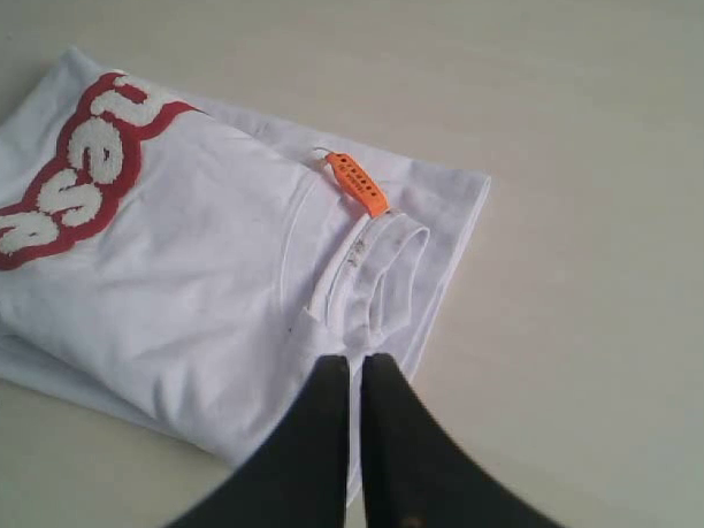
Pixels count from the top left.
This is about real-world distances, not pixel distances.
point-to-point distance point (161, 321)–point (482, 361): 18.1 centimetres
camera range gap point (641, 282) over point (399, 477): 26.2 centimetres
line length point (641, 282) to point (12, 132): 43.1 centimetres
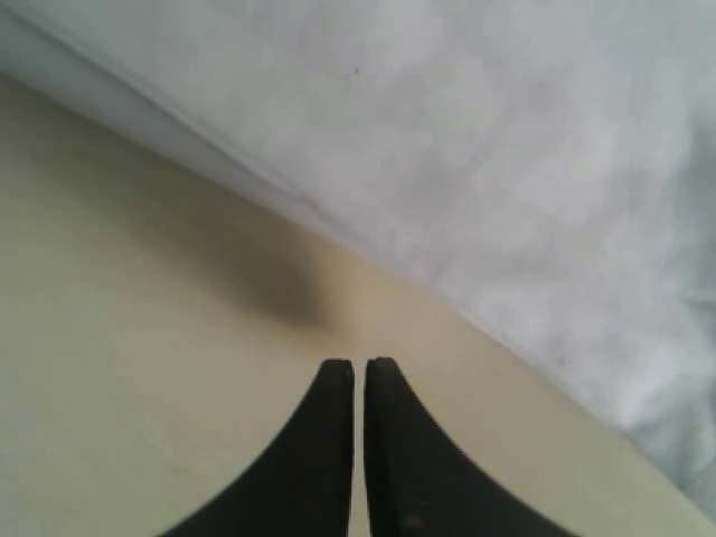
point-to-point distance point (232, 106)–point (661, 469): 13.5 centimetres
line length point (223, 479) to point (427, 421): 9.9 centimetres
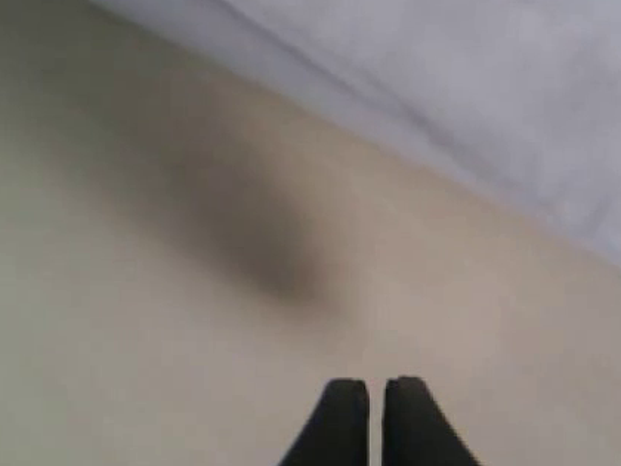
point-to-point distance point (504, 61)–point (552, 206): 2.6 centimetres
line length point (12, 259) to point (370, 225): 9.0 centimetres
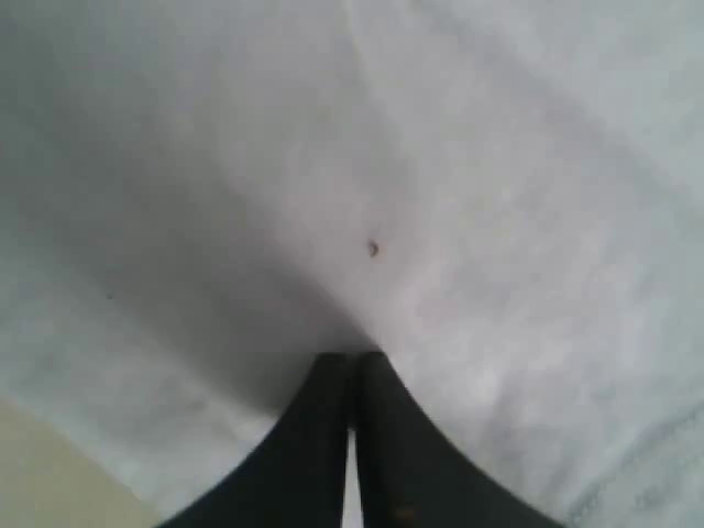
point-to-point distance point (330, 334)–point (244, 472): 4.7 centimetres
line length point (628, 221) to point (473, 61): 4.5 centimetres
